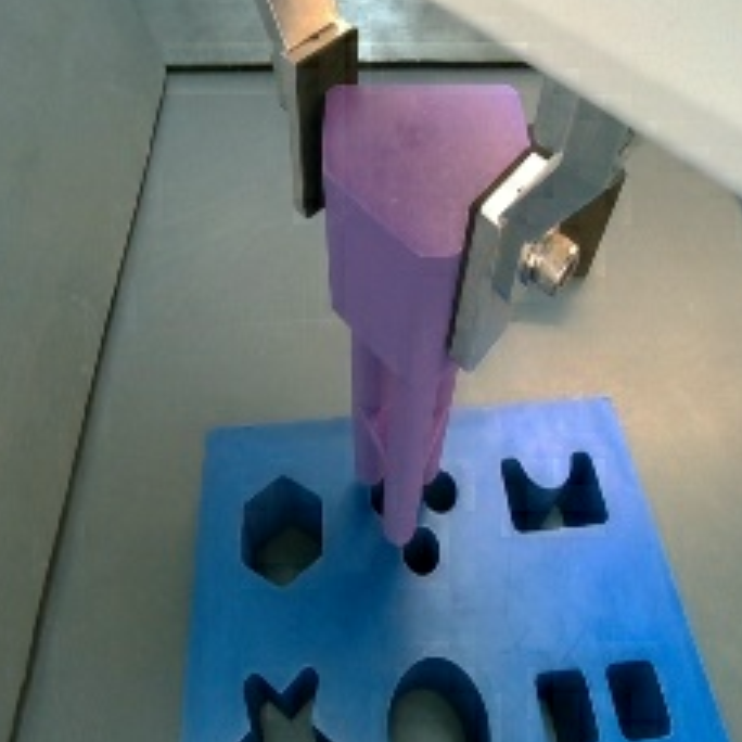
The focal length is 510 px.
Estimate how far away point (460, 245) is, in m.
0.132
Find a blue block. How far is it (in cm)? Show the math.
Position in the image: (548, 597)
Opposite edges: (196, 585), (672, 585)
Size in the image = 672 - 196 = 476 px
True size ~ 22.4 cm
Depth = focal length * true size / size in the image = 510 * 22.4 / 476 = 24.0 cm
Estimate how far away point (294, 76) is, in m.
0.131
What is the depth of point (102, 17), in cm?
44.7
